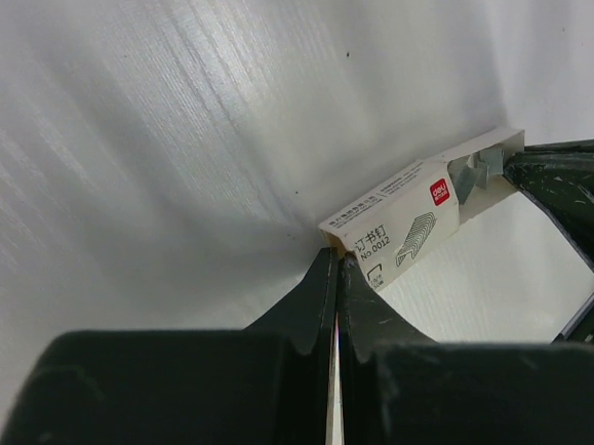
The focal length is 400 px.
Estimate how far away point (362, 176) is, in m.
0.150
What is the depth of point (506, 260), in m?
0.227
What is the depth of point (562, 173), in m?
0.161
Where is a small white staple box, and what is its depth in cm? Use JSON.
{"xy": [393, 226], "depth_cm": 14.2}
